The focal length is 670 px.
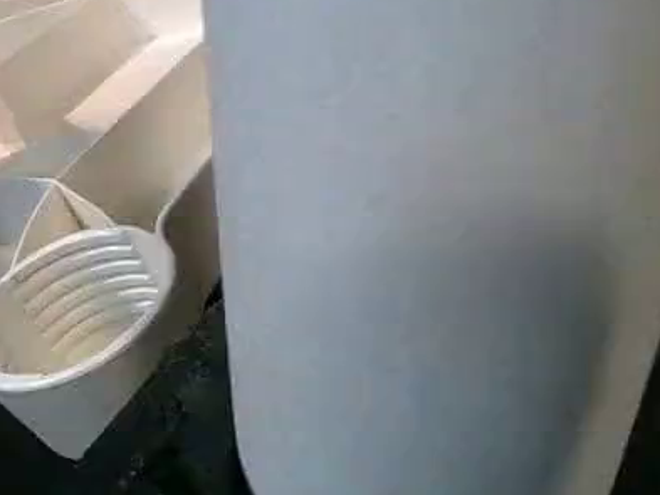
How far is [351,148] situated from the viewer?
5.1 centimetres

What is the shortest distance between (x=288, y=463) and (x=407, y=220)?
29mm

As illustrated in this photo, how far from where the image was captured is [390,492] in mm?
61

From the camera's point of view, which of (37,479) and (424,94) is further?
(37,479)

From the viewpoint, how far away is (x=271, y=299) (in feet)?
0.197

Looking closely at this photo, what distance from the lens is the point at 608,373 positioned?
2.29 inches

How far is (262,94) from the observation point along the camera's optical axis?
5.4 cm

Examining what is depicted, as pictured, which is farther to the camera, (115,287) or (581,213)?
(115,287)

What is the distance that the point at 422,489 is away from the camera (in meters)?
0.060

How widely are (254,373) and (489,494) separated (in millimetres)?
25

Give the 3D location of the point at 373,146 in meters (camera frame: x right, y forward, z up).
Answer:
(0.003, 0.050, 0.007)

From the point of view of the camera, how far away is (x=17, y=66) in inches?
14.80

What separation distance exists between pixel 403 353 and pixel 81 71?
1.266ft

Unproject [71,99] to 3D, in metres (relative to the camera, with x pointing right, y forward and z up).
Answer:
(-0.145, 0.379, 0.083)

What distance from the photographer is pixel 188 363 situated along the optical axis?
7.6cm

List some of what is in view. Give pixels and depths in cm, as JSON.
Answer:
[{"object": "corner socket", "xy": [76, 306], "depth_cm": 21.5}]

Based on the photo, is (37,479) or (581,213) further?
(37,479)
